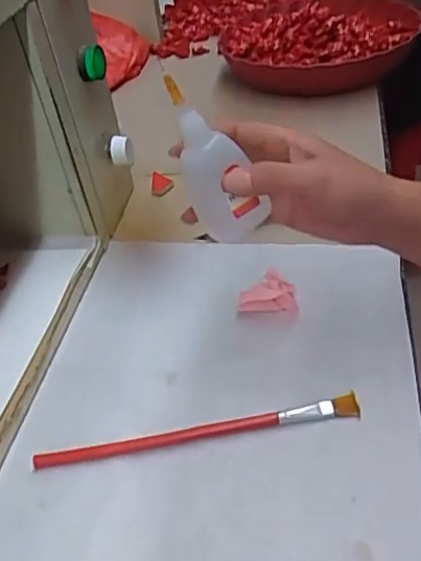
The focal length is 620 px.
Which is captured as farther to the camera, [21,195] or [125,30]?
[125,30]

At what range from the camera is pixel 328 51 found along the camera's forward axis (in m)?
0.69

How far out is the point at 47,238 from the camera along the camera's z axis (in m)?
0.53

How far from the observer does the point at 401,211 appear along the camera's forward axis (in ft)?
1.21

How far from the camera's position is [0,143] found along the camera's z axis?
48.4 centimetres

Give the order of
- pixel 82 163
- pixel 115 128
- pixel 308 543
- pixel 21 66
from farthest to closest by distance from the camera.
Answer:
pixel 115 128 → pixel 82 163 → pixel 21 66 → pixel 308 543

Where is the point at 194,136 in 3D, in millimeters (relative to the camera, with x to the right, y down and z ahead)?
(-9, -84, 353)

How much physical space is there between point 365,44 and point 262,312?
1.301 feet

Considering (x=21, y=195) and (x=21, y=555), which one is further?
(x=21, y=195)

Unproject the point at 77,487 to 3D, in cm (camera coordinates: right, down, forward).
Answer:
(-7.8, 12.2, 37.2)

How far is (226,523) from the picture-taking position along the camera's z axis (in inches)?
13.53

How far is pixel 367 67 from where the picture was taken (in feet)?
2.17

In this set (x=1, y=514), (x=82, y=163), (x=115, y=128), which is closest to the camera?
(x=1, y=514)

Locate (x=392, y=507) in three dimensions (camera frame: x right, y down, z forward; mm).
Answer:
(96, 119, 334)

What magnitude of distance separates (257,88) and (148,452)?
502mm

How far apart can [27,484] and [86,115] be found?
284mm

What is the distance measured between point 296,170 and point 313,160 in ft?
0.06

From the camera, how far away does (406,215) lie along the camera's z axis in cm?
36.9

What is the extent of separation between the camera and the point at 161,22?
2.893ft

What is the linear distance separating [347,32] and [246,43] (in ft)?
0.41

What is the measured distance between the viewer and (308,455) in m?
0.37

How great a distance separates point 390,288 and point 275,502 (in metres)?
0.17

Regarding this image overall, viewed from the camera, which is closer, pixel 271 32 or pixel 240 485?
pixel 240 485
